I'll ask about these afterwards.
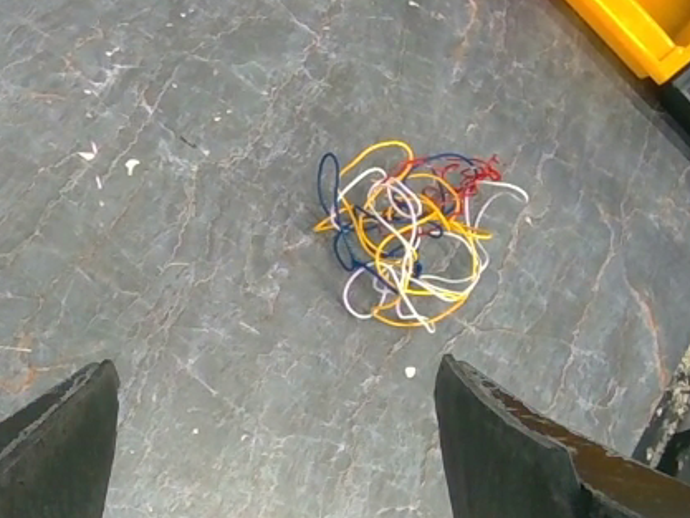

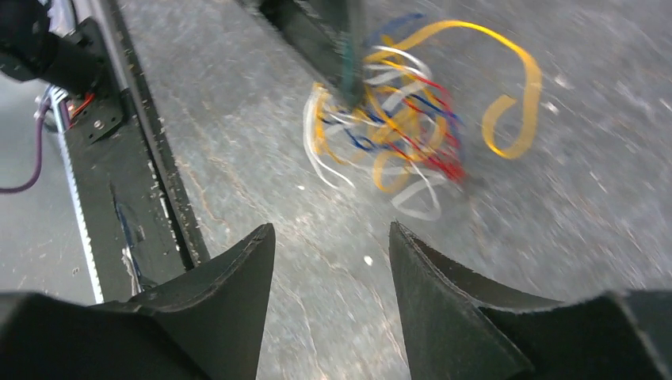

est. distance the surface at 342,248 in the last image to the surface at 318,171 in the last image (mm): 81
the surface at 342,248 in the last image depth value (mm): 320
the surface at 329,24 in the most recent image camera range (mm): 197
